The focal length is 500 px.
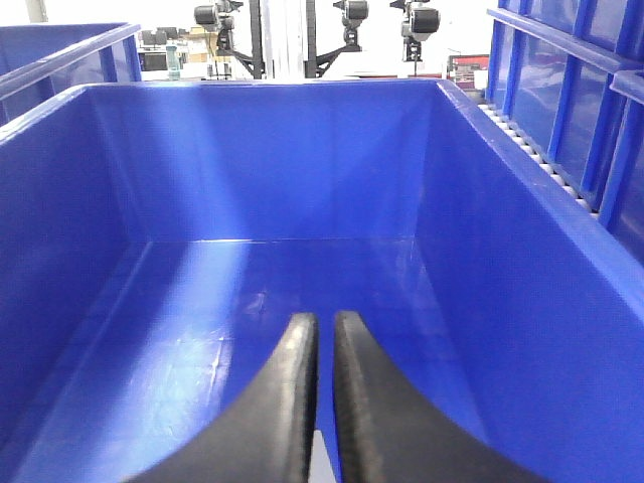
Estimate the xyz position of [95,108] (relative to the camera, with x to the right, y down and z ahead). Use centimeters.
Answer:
(-21.0, -11.0, 46.7)

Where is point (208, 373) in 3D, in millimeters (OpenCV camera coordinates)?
(-83, 110, 372)

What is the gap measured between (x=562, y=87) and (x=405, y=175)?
303mm

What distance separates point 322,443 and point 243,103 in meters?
0.30

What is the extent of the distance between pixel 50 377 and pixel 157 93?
0.26 m

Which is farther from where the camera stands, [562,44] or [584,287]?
[562,44]

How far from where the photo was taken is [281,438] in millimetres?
67

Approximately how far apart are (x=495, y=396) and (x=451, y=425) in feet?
0.85

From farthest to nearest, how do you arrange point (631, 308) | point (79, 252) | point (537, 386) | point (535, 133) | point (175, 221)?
point (535, 133) → point (175, 221) → point (79, 252) → point (537, 386) → point (631, 308)

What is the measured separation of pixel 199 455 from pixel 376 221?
18.51 inches

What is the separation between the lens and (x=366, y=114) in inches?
18.56

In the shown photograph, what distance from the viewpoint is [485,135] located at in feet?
1.09

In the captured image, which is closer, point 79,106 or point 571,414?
point 571,414

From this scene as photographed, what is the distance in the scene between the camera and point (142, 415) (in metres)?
0.34

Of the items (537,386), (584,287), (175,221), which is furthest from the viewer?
(175,221)

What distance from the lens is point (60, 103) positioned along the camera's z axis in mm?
420

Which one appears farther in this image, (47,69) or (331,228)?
(47,69)

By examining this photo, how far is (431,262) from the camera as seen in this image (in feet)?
1.52

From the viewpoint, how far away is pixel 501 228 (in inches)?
11.69

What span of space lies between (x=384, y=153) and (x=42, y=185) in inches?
11.70

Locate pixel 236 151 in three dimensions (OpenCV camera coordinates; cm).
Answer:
(-8.2, -7.3, 48.9)

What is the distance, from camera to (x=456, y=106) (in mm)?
395

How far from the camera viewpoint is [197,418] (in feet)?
1.11
